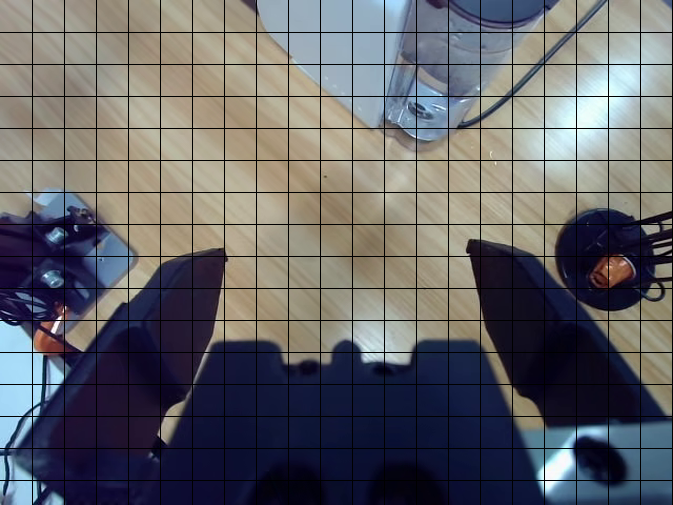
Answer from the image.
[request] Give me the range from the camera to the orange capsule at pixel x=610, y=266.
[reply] 294 mm
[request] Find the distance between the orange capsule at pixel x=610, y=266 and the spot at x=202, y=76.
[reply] 468 mm
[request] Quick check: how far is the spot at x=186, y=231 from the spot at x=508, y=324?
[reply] 322 mm
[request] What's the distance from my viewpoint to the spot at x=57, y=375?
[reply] 305 mm
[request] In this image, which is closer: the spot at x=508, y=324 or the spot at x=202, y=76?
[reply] the spot at x=508, y=324
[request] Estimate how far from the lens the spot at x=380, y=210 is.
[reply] 338 mm
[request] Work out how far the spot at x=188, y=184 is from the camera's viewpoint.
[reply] 333 mm
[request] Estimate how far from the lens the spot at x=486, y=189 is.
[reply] 345 mm
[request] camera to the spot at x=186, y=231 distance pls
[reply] 327 mm
